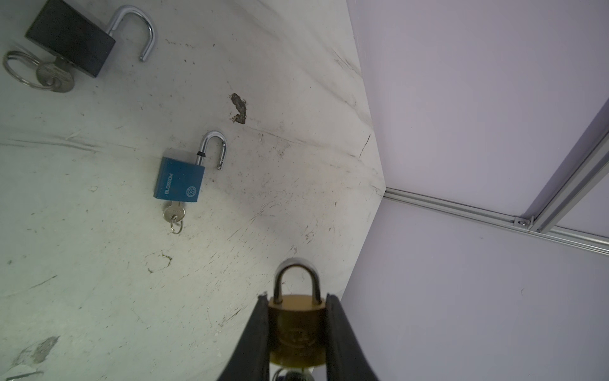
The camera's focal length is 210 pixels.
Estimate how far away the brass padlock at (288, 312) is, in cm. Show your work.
Physical span ≈ 2.1 cm
Edge pixels: (268, 313), (324, 312)
Span in pixels = √((324 − 268)² + (313 − 312)²) = 56 px
Depth = focal length × physical span ÷ span in pixels = 210 × 2.1 ÷ 56 = 7.9 cm
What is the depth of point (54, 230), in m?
0.150
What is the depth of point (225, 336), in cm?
29.9
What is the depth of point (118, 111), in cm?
16.4
